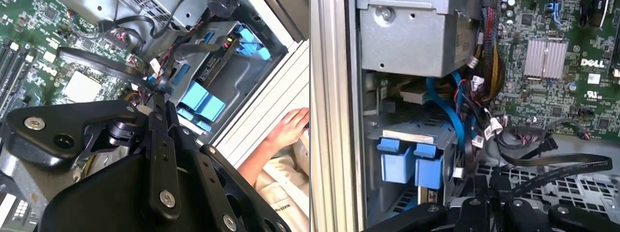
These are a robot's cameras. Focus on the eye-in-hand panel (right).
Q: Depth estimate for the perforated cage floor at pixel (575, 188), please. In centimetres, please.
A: Maybe 32.7cm.
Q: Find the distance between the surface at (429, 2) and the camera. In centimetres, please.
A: The camera is 17.0cm from the surface at (429, 2).
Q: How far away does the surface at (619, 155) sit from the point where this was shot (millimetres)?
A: Roughly 336mm.
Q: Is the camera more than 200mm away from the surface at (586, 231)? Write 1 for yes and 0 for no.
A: 0
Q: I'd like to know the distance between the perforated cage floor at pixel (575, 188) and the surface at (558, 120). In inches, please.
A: Close to 3.5in.
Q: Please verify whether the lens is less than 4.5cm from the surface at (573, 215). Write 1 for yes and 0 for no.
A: 0
